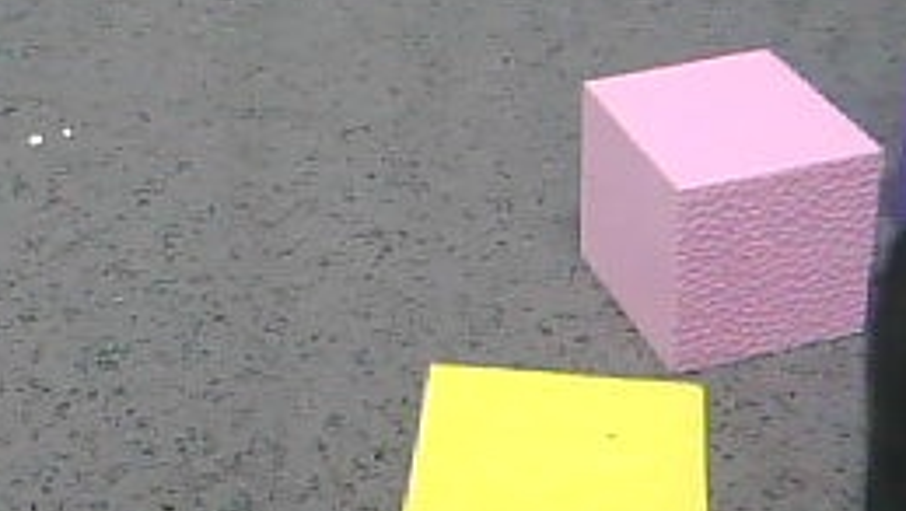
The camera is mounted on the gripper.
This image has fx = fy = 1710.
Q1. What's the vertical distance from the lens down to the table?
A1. 0.298 m

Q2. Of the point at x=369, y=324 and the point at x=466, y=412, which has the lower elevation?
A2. The point at x=369, y=324

